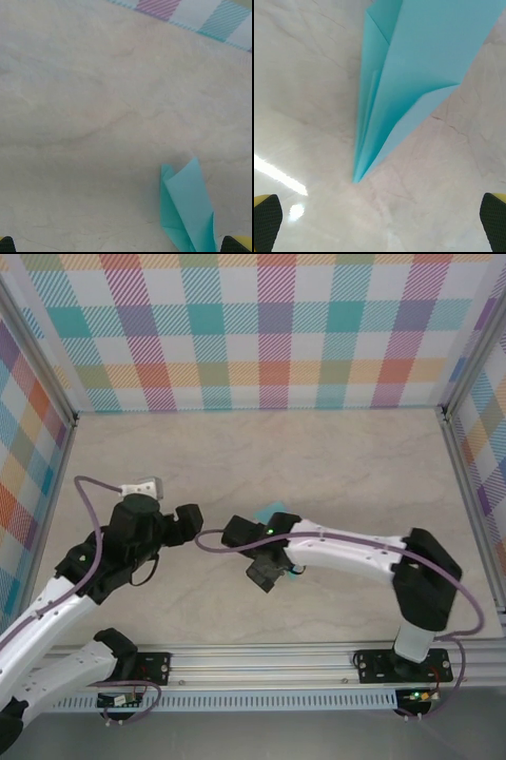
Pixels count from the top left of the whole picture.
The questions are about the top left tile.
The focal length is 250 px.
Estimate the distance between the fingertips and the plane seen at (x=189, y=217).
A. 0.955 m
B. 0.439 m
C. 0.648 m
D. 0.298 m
D. 0.298 m

